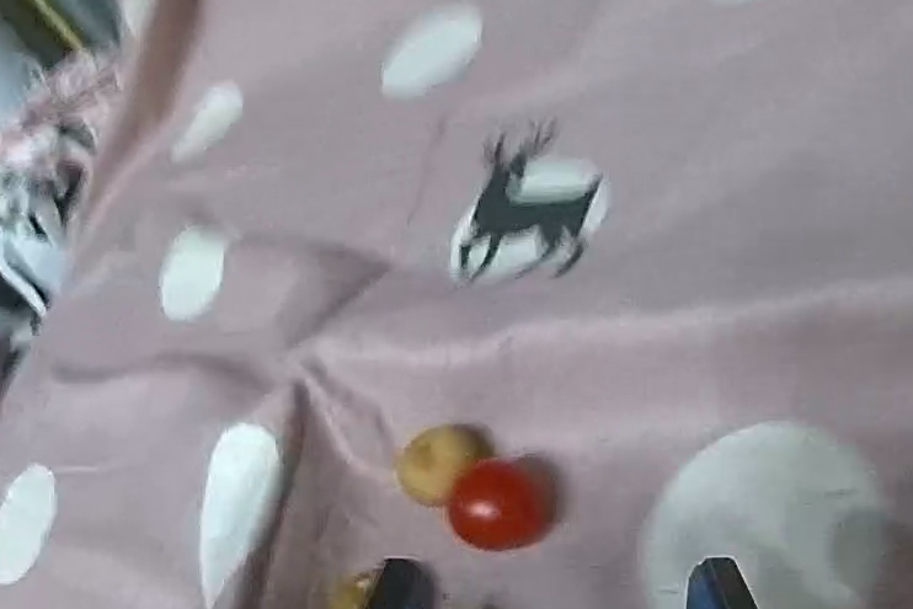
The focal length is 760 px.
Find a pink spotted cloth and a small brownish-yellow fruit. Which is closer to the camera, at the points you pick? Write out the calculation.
Pink spotted cloth: pixel (844, 74), depth ≈ 27.3 cm
Small brownish-yellow fruit: pixel (434, 458), depth ≈ 22.9 cm
Compare the depths: 22.9 < 27.3
Closer to the camera: small brownish-yellow fruit
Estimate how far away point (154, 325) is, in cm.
37.0
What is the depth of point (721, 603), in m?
0.101
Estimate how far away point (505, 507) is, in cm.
21.4
